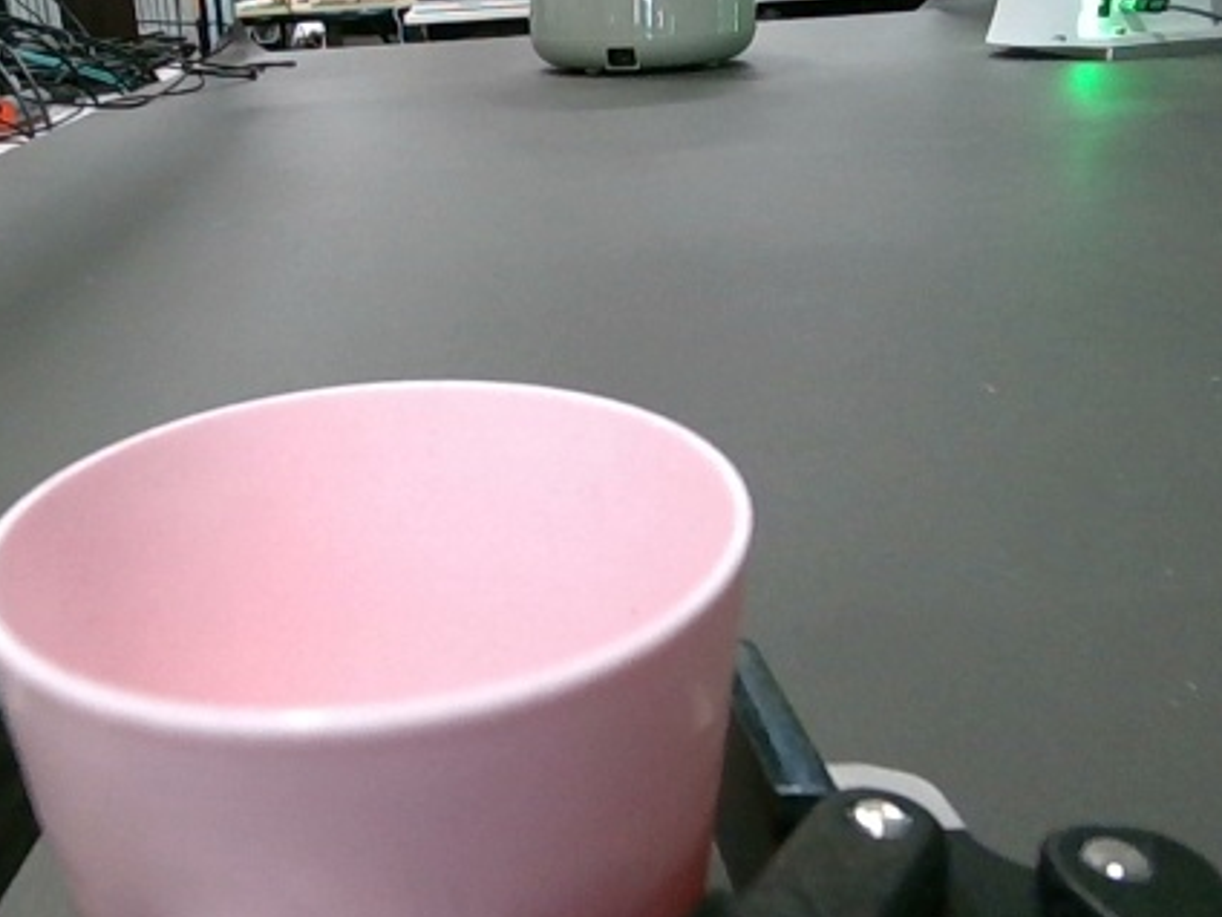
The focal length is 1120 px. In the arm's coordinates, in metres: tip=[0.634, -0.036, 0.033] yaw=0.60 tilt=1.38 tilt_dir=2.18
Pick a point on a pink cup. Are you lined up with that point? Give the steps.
Pink cup: pixel (361, 664)
Where the gripper would land, going straight down: (404, 874)
Error right in the picture ≈ -0.001 m
Error up in the picture ≈ -0.014 m, ignoring height (the point only appears above the landing spot because of the viewpoint)
Picture right, in the arm's axes = (cos(yaw), sin(yaw)) = (cos(0.60), sin(0.60)) = (0.825, 0.565)
Picture up, in the arm's axes = (-sin(yaw), cos(yaw)) = (-0.565, 0.825)
Move = error right × picture right + error up × picture up = -0.001 × (0.825, 0.565) + (-0.014) × (-0.565, 0.825) = (0.007, -0.012) m
New position = tip + move = (0.634, -0.036) + (0.007, -0.012) = (0.641, -0.048) m
Length of the move = √(0.007² + (-0.012)²) = 0.014 m
Lined up (within 0.02 m)? 0.014 < 0.02, so yes
